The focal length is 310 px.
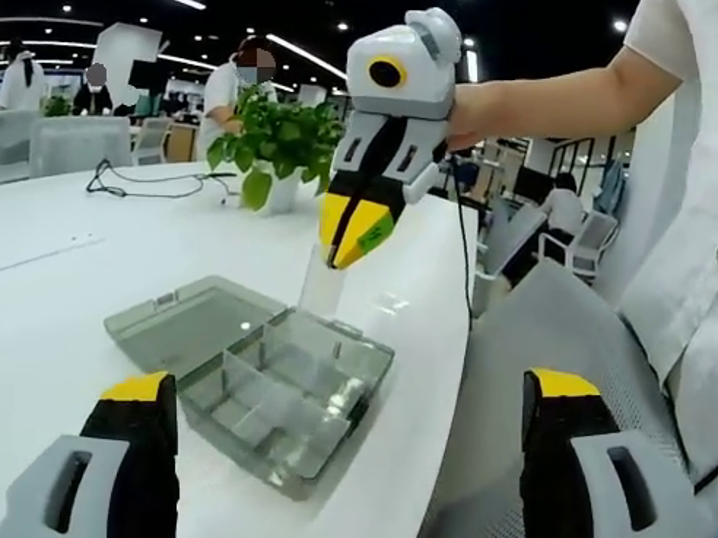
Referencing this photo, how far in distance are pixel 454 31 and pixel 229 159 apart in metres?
0.608

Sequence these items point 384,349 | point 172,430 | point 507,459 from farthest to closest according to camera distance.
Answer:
1. point 384,349
2. point 507,459
3. point 172,430

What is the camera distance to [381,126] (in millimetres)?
222

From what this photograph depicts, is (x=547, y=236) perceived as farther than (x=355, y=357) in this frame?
Yes

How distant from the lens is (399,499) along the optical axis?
0.181 meters

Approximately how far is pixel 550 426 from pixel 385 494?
0.560 feet

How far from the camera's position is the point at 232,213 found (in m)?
0.662

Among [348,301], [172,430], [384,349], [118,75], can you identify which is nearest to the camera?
[172,430]

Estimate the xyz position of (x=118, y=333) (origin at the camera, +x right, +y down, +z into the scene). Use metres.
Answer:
(-0.213, 0.064, 0.210)

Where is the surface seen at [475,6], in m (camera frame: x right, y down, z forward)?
(1.413, -2.995, 2.399)

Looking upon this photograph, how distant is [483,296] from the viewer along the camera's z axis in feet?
3.971

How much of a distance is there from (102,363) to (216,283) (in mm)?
171

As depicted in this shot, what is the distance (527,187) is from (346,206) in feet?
11.585

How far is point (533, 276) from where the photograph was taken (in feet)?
1.231

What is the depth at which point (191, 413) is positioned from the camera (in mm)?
170

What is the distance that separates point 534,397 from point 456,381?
0.255 meters

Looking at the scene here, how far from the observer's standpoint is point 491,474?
192 millimetres

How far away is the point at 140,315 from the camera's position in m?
0.244

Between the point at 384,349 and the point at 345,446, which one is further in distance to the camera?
the point at 384,349

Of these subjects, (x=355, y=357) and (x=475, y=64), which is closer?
(x=355, y=357)

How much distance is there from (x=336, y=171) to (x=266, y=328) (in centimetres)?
15.1

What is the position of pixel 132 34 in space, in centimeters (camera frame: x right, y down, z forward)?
(-380.2, -383.7, 289.4)

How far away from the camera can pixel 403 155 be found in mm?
205
